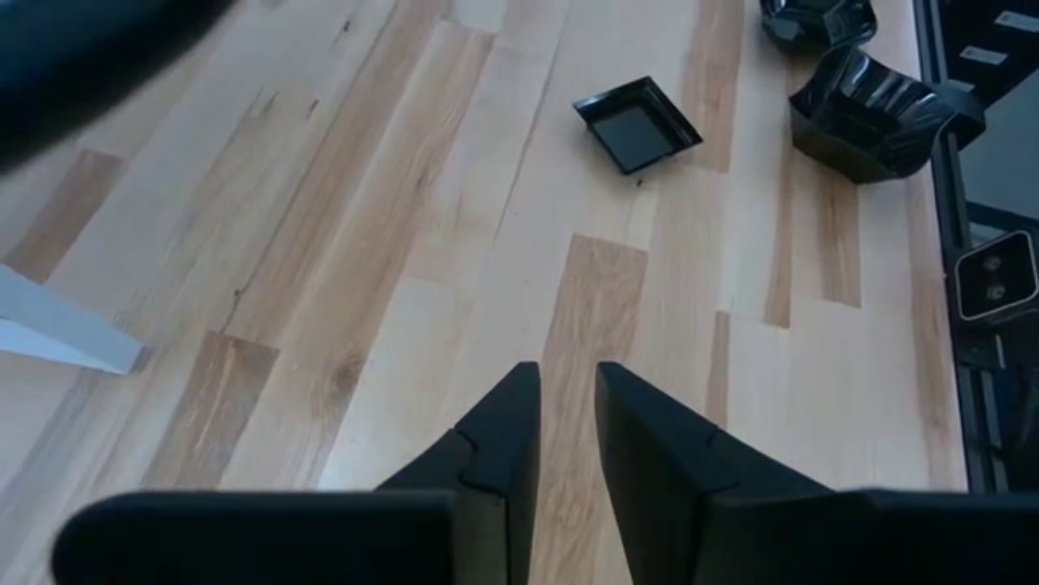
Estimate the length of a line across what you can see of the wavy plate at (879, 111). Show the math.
True size ≈ 7.5 cm
Opposite edges: (855, 183), (902, 76)
Apparent size = √((902 - 855)² + (183 - 76)²) = 117 px
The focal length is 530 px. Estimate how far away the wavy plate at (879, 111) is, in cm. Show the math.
Distance from the camera = focal length × true size / apparent size = 530 × 7.5 / 117 = 34.0 cm
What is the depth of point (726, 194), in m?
0.337
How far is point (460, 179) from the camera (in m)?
0.322
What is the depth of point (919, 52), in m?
0.414
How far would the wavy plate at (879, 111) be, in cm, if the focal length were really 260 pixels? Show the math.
Distance from the camera = focal length × true size / apparent size = 260 × 7.5 / 117 = 16.7 cm
